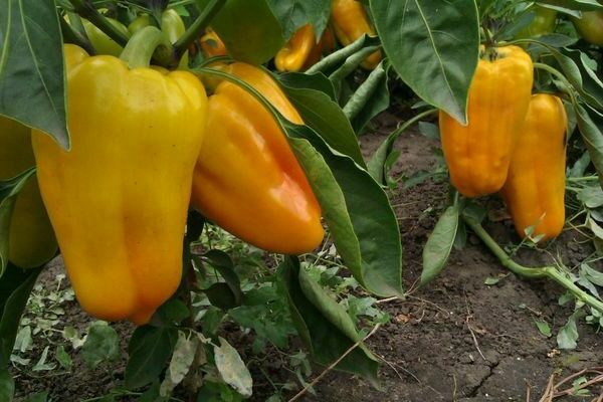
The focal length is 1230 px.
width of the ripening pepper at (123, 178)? 0.068 m
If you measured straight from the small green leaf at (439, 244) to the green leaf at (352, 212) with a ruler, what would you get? 0.278 m
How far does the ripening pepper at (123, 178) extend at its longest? 0.128 m
